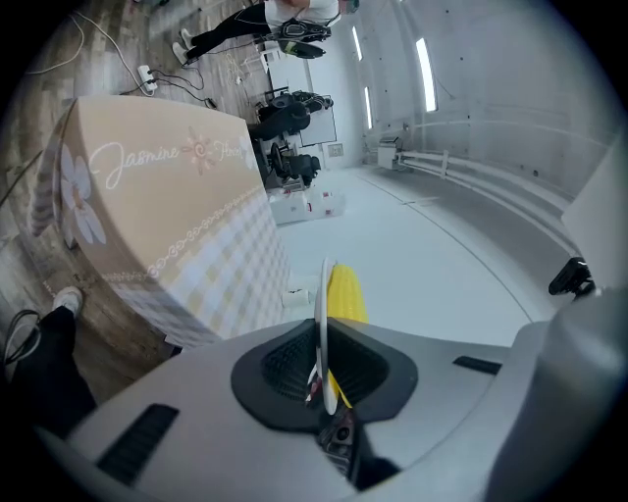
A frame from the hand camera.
Measured from the camera, the farther of the point at <366, 243> and the point at <234, 316> is the point at <366, 243>.
In the real scene, the point at <366, 243> and the point at <396, 125> are separated by 130.9 in, point to point.
Relative to the camera, the point at <245, 179> sits at a depth of 18.5 in.
The point at <284, 149> sits 88.3 in from the camera.
Looking through the camera, the point at <288, 175> is about 89.4 in away.
The point at <396, 125> appears at a camera distance of 98.8 in.
In camera coordinates, the point at <417, 266> has a depth of 33.5 in.
